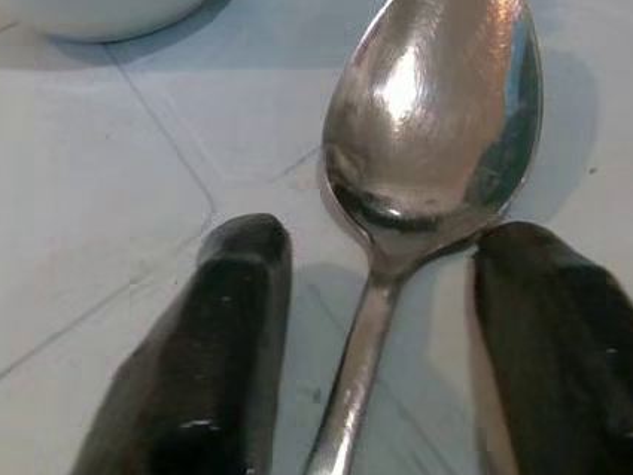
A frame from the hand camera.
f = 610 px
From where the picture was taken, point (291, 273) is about 0.106m away.
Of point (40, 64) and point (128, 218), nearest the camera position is point (128, 218).
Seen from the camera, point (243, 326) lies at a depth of 0.077m.
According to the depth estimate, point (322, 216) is 0.116m from the camera.
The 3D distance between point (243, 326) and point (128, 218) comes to 0.055m.
